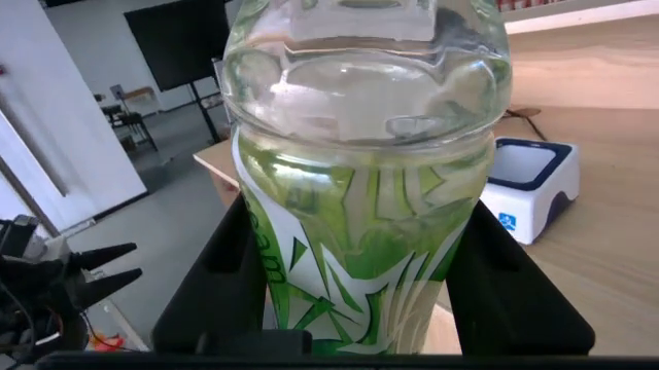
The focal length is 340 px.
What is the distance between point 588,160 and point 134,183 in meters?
3.413

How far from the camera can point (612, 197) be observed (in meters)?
0.385

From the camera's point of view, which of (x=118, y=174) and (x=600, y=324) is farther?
(x=118, y=174)

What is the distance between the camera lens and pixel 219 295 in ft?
0.247

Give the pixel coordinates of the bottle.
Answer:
(359,154)

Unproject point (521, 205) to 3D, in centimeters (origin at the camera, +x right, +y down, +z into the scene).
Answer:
(19.4, 1.8, 33.5)

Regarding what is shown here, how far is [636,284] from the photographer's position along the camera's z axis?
0.288 metres

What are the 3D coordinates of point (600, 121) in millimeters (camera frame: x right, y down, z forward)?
(441, -105, 540)

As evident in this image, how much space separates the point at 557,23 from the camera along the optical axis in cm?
49.2

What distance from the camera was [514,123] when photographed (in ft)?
2.057

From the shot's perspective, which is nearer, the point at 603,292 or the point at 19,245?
the point at 603,292

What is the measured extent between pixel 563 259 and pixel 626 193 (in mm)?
137

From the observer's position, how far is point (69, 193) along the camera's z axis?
2.874 metres

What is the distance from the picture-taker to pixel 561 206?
37.6cm

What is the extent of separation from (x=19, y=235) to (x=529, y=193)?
0.531 meters

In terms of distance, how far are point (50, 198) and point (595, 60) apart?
139.94 inches

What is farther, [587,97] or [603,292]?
[587,97]

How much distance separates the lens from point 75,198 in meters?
2.904
